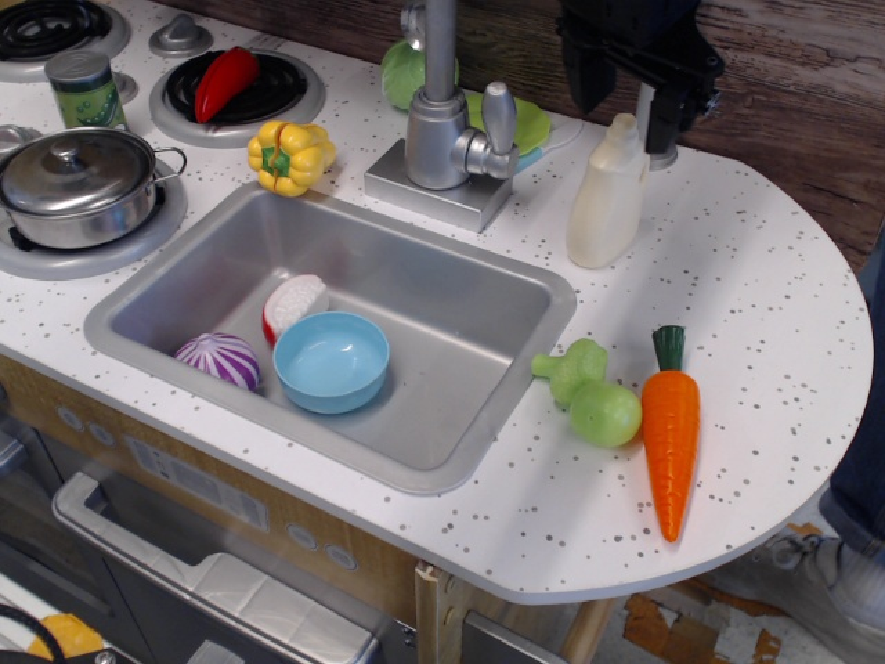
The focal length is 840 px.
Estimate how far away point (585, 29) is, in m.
0.45
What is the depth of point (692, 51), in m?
0.41
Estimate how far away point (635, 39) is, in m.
0.41
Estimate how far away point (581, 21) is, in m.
0.44
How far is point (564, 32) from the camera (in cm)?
44.7
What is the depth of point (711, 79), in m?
0.40
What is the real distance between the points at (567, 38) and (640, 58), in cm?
4.1
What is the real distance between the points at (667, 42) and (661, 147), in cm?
5.9
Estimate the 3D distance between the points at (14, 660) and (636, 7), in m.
0.36
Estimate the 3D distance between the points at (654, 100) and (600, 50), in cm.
4.5
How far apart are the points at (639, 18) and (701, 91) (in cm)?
4.8
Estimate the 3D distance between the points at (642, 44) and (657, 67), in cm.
2.3
